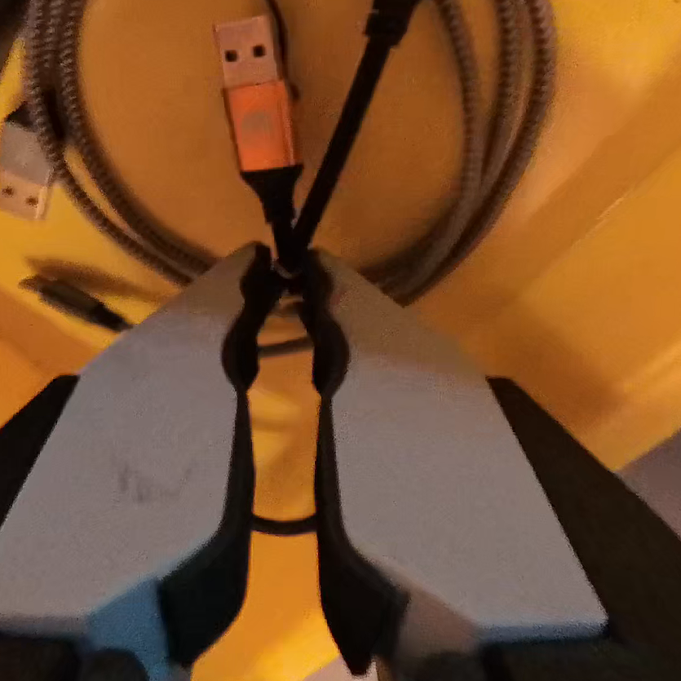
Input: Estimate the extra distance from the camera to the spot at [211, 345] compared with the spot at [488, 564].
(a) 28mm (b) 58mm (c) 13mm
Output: (a)
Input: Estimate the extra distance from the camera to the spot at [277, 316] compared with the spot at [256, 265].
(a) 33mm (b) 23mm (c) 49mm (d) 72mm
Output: (c)
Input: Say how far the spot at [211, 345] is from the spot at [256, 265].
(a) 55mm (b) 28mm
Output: (b)
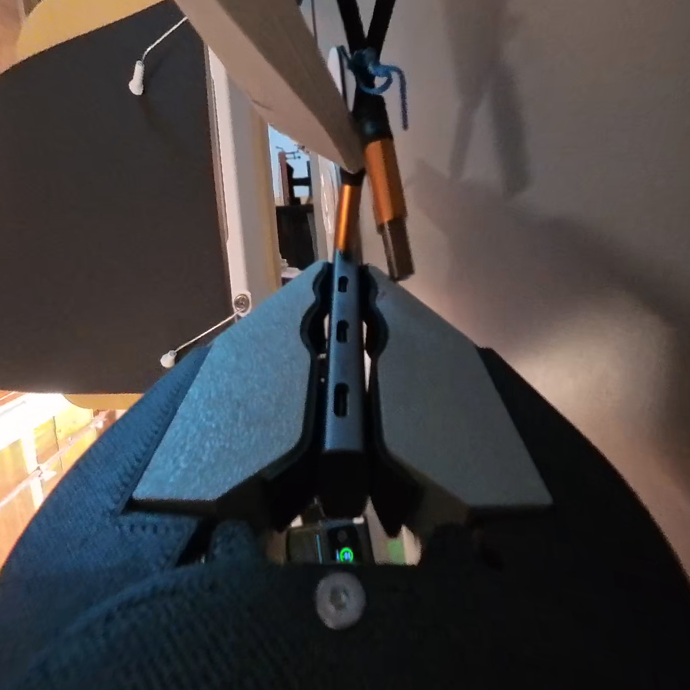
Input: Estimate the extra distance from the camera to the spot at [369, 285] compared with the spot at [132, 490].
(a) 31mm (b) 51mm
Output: (b)
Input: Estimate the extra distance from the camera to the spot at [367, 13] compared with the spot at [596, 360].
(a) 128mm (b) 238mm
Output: (a)
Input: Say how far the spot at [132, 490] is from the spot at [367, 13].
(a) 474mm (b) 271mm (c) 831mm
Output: (b)
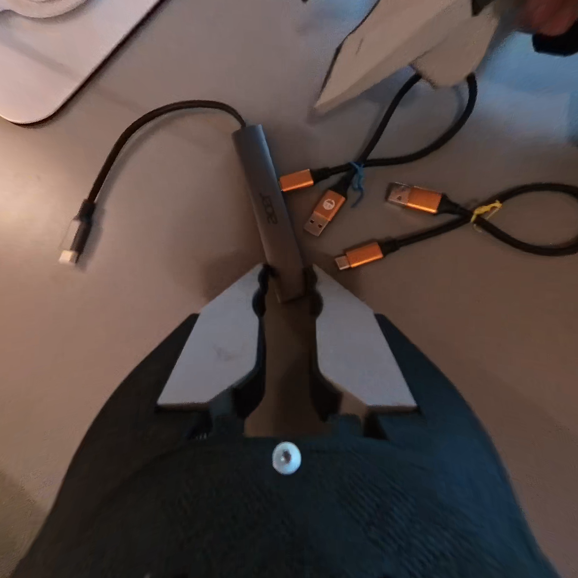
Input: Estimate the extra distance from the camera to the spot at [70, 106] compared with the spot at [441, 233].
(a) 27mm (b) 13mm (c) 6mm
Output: (a)
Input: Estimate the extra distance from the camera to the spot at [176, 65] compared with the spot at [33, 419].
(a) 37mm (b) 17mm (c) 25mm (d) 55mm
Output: (a)
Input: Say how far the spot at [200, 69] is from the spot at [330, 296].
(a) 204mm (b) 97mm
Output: (a)
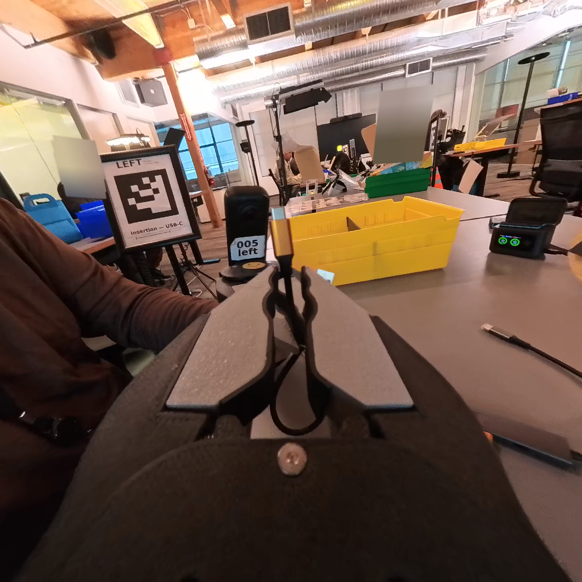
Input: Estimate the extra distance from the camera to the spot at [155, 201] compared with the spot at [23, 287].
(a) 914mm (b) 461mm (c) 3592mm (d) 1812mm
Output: (b)
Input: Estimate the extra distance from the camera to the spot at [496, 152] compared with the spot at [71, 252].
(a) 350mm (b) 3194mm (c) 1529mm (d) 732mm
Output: (b)
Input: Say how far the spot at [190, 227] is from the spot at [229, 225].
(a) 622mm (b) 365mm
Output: (a)
